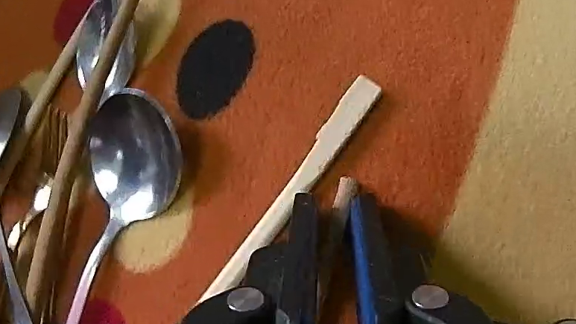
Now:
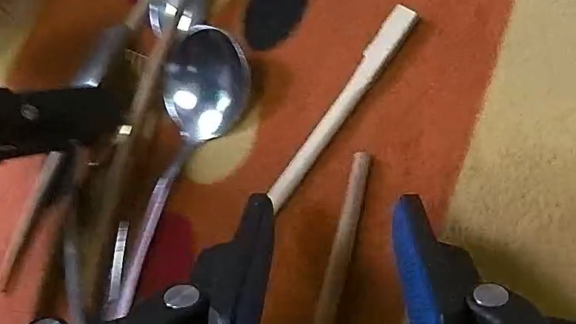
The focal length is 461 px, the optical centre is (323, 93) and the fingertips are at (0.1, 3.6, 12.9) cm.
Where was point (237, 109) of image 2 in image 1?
[167, 191]
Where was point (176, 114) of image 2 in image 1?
[100, 190]
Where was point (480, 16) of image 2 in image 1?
[456, 94]
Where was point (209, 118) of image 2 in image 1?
[135, 201]
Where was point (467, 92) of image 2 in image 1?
[437, 190]
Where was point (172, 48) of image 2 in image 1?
[97, 105]
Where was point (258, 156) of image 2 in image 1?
[195, 245]
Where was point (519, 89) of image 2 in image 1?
[499, 188]
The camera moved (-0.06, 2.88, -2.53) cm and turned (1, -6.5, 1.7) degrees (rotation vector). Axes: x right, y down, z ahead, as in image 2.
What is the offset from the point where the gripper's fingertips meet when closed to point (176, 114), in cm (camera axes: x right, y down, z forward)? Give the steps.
Same point in image 1: (100, 190)
Lens distortion: too large to triangulate
Estimated depth ≈ 16.8 cm
Right of the camera ≈ -5.6 cm
Down from the camera ≈ 0.8 cm
From the fingertips = (right, down, depth) - fingertips = (-5.6, 0.8, 16.8) - (0.1, 3.6, 12.9) = (-5.7, -2.8, 3.9) cm
Between the fingers? no
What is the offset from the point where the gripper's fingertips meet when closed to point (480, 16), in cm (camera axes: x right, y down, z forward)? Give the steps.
Same point in image 1: (456, 94)
Lens distortion: small
With the camera's turn undone = (456, 94) rotated by (-1, 6.5, -1.7) degrees = (515, 97)
Disparity in y = 97 - 16 = 81 px
Pixels from centre = 97 - 93 = 4 px
Depth = (focal length * move down - pixels from centre * move ahead) / disparity = (461 * 2.88 - 4 * (-2.53)) / 81 = (1327.68 - (-10.12)) / 81 = 1337.8 / 81 = 16.5 cm
Right of the camera ≈ 5.9 cm
Down from the camera ≈ -2.9 cm
From the fingertips = (right, down, depth) - fingertips = (5.9, -2.9, 16.5) - (0.1, 3.6, 12.9) = (5.8, -6.5, 3.6) cm
Between the fingers? no
